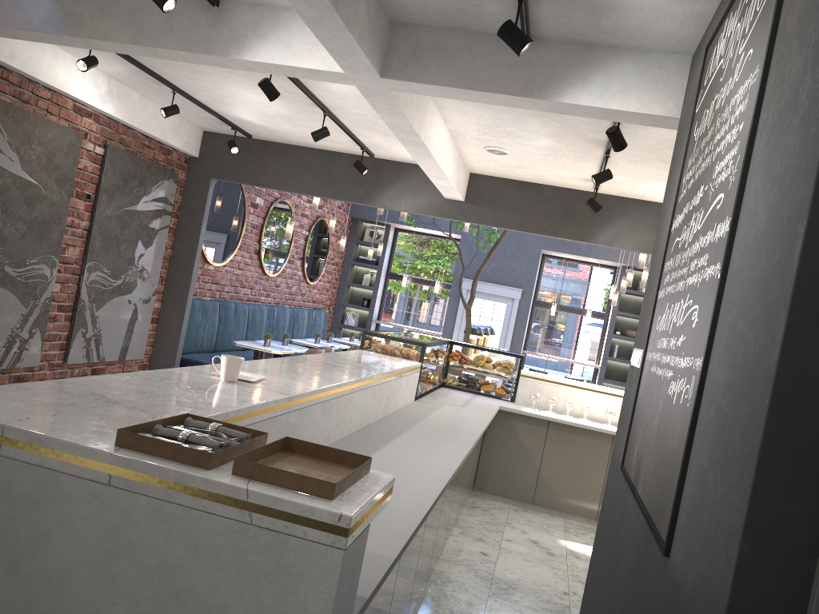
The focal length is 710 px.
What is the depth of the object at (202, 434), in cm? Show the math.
Edge pixels: (157, 424), (242, 439)
Actual span ≈ 21.1 cm
Span in pixels = √((242 - 157)² + (439 - 424)²) = 86 px
Distance = focal length · actual span / span in pixels = 710 · 21.1 / 86 = 174.2 cm
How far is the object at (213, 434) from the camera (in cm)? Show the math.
Edge pixels: (184, 427), (249, 438)
Actual span ≈ 16.3 cm
Span in pixels = √((249 - 184)² + (438 - 427)²) = 66 px
Distance = focal length · actual span / span in pixels = 710 · 16.3 / 66 = 175.3 cm
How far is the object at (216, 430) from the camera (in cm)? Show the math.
Edge pixels: (183, 422), (250, 437)
Actual span ≈ 17.0 cm
Span in pixels = √((250 - 183)² + (437 - 422)²) = 69 px
Distance = focal length · actual span / span in pixels = 710 · 17.0 / 69 = 174.9 cm
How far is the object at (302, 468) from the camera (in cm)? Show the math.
Edge pixels: (238, 456), (353, 483)
Actual span ≈ 27.6 cm
Span in pixels = √((353 - 238)² + (483 - 456)²) = 118 px
Distance = focal length · actual span / span in pixels = 710 · 27.6 / 118 = 166.1 cm
